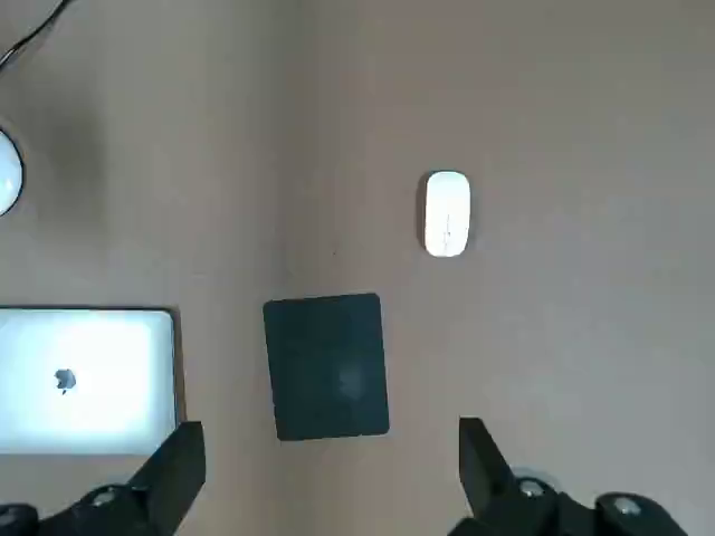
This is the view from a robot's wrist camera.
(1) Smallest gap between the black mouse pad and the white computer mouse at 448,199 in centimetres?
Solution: around 9.4 centimetres
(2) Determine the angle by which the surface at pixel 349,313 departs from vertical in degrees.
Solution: around 90 degrees
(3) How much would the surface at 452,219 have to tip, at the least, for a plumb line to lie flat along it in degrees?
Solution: around 89 degrees
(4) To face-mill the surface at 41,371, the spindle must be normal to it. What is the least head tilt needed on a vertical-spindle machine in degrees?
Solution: around 0 degrees
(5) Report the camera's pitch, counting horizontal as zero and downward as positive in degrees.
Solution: around 84 degrees
